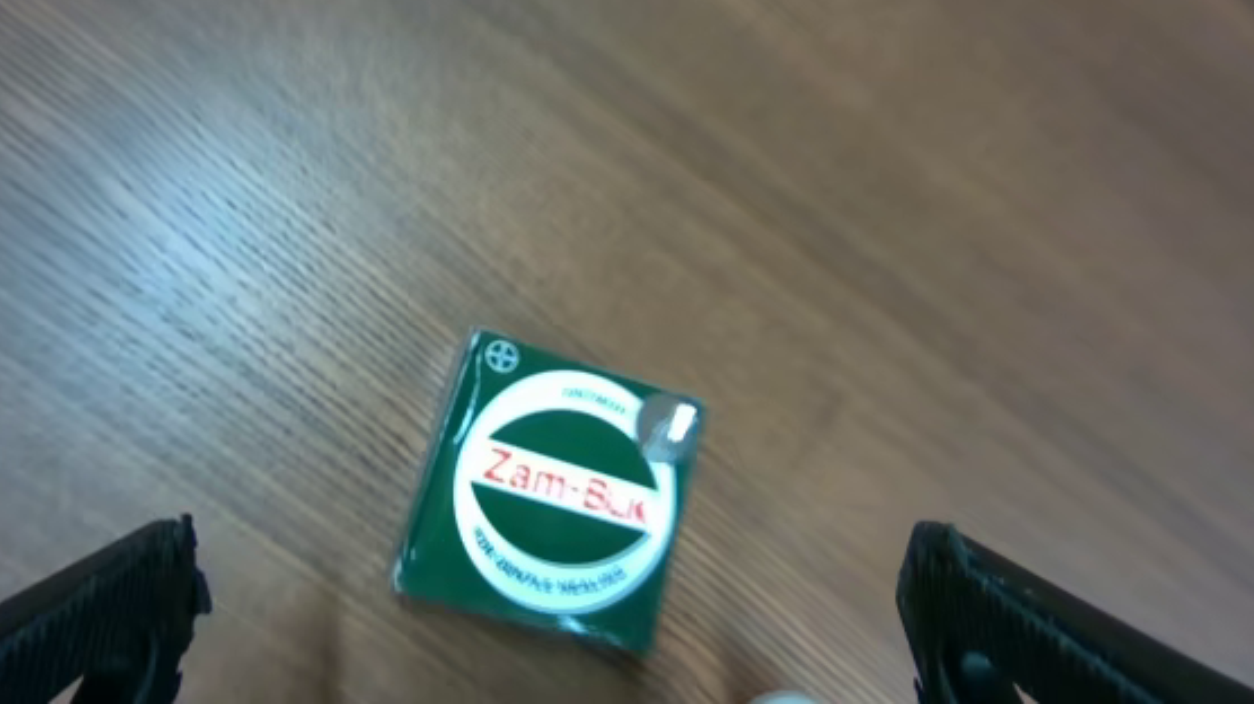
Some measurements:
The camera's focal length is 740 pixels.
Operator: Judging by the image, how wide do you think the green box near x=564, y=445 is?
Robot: 0.061 metres.
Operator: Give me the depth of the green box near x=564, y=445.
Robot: 0.171 metres.
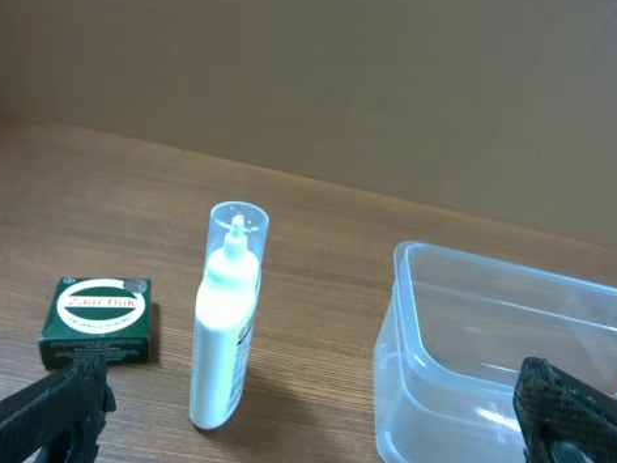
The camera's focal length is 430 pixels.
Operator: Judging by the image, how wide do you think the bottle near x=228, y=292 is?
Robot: 0.029 metres.
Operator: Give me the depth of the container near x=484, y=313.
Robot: 0.329 metres.
